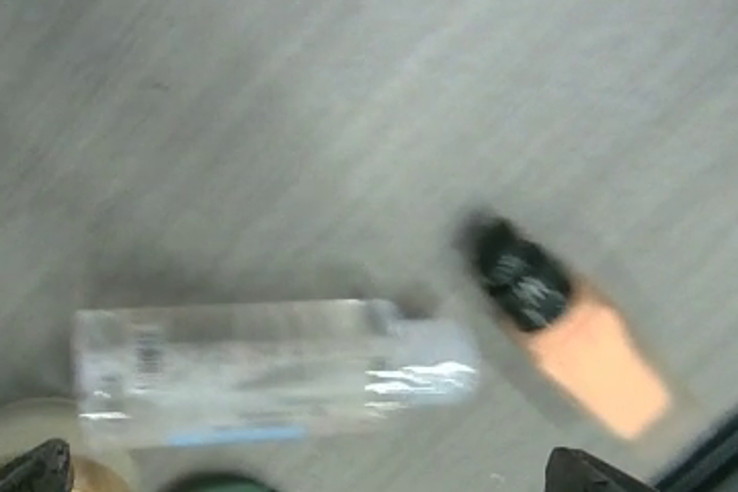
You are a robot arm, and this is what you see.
Pushing the tan compact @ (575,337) leftward: does that bring it nearer the image centre?
yes

If you cut the picture in two and binned the half with the black cap @ (529,285), which half, right or left, did you bin?
right

After exchanging the two side halves of this picture, would the right half contain the tan compact?
no

